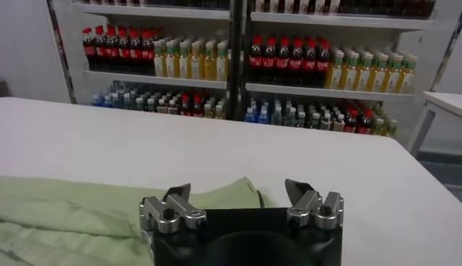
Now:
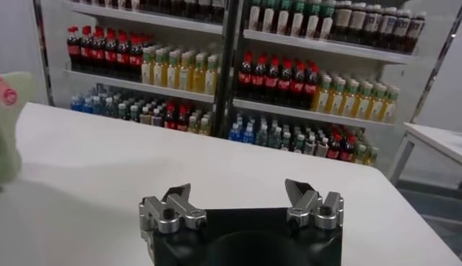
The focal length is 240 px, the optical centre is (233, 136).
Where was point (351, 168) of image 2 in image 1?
[365, 140]
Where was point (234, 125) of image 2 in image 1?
[249, 109]
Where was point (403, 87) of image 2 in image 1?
[421, 55]
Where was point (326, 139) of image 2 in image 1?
[342, 116]
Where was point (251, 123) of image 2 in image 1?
[265, 106]
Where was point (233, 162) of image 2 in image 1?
[250, 142]
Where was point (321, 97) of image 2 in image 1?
[334, 73]
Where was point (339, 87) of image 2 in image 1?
[353, 61]
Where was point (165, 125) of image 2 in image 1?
[181, 114]
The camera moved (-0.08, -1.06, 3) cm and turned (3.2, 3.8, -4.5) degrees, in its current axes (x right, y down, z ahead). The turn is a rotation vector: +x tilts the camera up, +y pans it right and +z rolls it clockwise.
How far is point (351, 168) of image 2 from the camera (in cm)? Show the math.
In image 1: (365, 140)
Lens distortion: small
Corrected for the turn = (365, 140) rotated by (-3.2, -3.8, 4.5) degrees = (344, 163)
Parallax in x = 344 − 351 = -7 px, too small to triangulate
Depth ≈ 58.3 cm
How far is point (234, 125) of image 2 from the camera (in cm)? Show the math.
In image 1: (249, 109)
Lens distortion: small
Corrected for the turn = (249, 109) rotated by (-3.2, -3.8, 4.5) degrees = (235, 123)
Parallax in y = 123 − 125 = -2 px, too small to triangulate
Depth ≈ 136.7 cm
